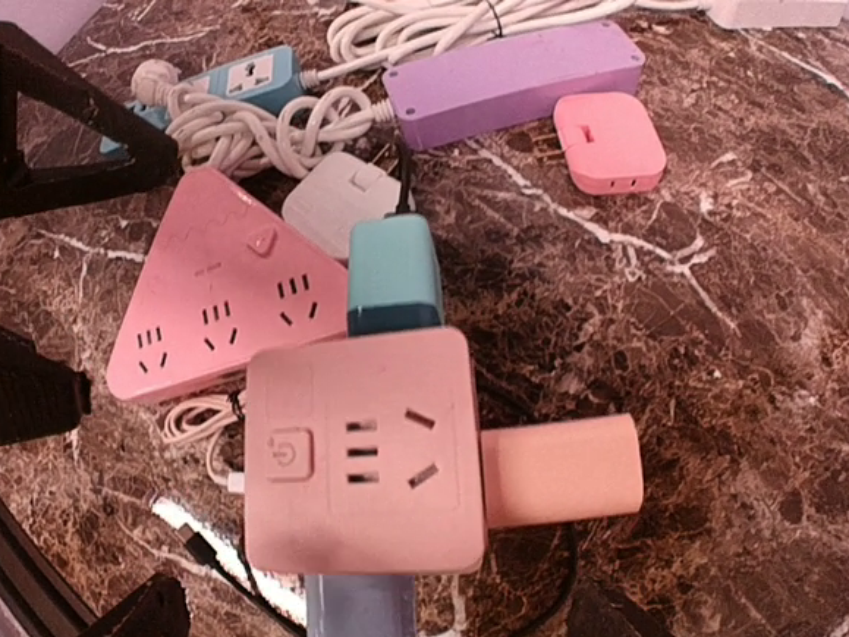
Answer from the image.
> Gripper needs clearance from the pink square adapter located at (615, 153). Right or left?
Left.
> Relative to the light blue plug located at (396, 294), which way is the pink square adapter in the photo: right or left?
Right.
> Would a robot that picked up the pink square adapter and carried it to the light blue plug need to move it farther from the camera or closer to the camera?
Closer.
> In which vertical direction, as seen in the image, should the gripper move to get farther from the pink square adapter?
Down.
